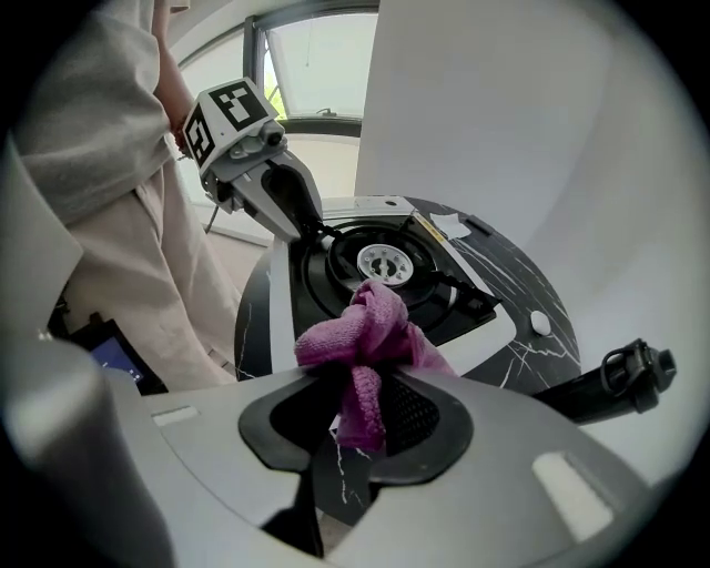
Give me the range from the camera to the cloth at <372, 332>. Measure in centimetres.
9.4 cm
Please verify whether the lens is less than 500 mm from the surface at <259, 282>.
Yes
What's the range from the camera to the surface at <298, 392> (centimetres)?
6.2 cm
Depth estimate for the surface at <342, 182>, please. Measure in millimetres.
1133 mm
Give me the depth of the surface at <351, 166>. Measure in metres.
1.030 m
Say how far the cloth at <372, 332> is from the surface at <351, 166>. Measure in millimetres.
1235 mm
